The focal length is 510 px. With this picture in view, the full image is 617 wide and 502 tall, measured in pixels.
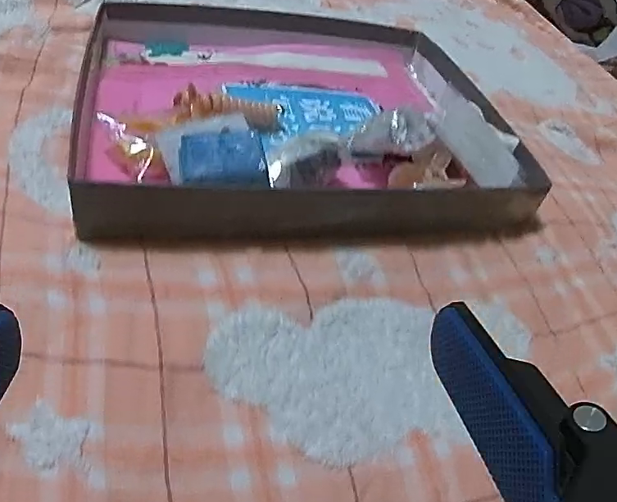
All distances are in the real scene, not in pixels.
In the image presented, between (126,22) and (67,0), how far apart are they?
0.099 metres

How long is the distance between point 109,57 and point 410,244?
0.886ft

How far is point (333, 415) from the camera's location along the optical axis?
0.730 ft

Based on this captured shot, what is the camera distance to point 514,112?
0.451 m

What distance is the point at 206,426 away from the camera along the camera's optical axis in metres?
0.203

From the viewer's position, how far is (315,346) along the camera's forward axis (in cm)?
24.2

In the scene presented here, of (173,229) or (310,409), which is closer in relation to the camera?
(310,409)

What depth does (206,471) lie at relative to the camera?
0.191m

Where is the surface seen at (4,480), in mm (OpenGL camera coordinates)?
(-114, -97, -160)

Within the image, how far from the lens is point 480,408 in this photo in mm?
96

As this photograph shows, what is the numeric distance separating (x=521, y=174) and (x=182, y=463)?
29.2 centimetres

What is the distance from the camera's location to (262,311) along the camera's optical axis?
0.245 m

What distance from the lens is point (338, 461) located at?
0.209 m

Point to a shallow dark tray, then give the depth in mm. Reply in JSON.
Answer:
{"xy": [306, 216], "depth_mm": 267}

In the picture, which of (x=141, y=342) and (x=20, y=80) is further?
(x=20, y=80)

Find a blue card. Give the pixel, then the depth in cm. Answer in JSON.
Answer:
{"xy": [220, 155], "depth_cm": 24.0}

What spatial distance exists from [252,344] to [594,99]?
21.20 inches

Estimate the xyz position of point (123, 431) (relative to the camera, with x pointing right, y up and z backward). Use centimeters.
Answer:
(-7.3, -7.7, -19.0)

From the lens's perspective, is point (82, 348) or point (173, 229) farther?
point (173, 229)
